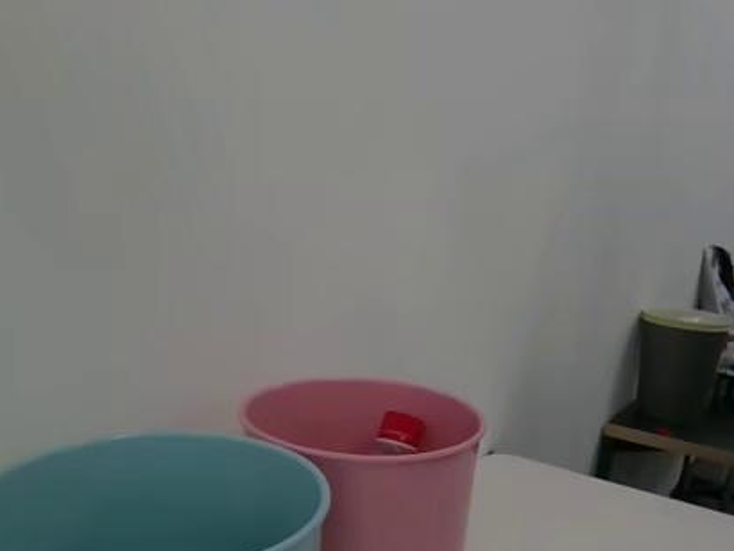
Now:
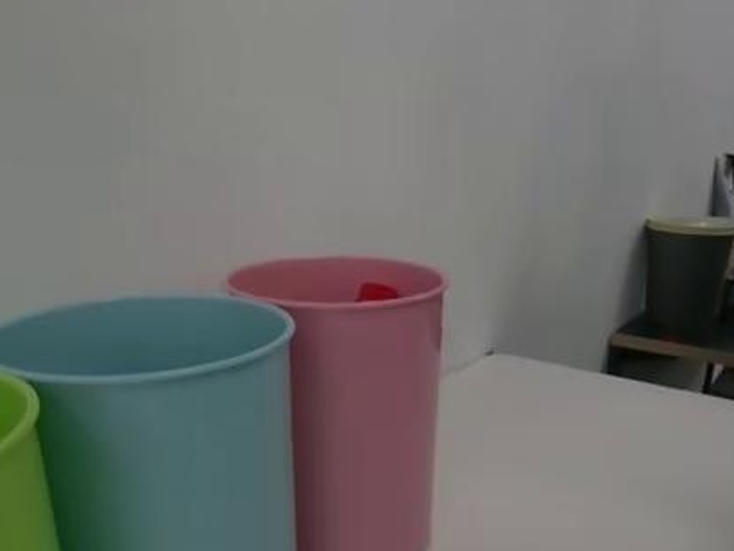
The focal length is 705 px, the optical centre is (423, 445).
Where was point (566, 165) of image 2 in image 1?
[571, 264]
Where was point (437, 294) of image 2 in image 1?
[474, 442]
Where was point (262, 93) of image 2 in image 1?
[286, 209]
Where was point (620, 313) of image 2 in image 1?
[613, 402]
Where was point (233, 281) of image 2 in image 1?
[249, 414]
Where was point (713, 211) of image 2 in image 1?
[700, 302]
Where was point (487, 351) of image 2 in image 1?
[489, 450]
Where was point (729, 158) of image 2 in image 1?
[716, 250]
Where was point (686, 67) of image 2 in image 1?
[681, 167]
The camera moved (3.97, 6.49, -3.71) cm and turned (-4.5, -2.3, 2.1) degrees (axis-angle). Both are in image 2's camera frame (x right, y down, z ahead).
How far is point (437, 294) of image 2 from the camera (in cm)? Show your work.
In image 1: (474, 442)
Lens distortion: small
Corrected for the turn = (474, 442) rotated by (4.5, 2.3, -2.1) degrees = (502, 384)
Shift in y = 384 - 294 = 90 px
Pixels from centre = 384 - 445 = -61 px
Depth = (focal length * move down - pixels from centre * move ahead) / shift = (705 * 6.49 - (-61) * (-3.71)) / 90 = (4575.45 - 226.31) / 90 = 4349.14 / 90 = 48.3 cm
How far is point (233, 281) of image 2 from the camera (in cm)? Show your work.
In image 1: (249, 414)
Lens distortion: small
Corrected for the turn = (249, 414) rotated by (4.5, 2.3, -2.1) degrees = (276, 365)
Shift in y = 365 - 281 = 84 px
Pixels from centre = 365 - 445 = -80 px
Depth = (focal length * move down - pixels from centre * move ahead) / shift = (705 * 6.49 - (-80) * (-3.71)) / 84 = (4575.45 - 296.8) / 84 = 4278.65 / 84 = 50.9 cm
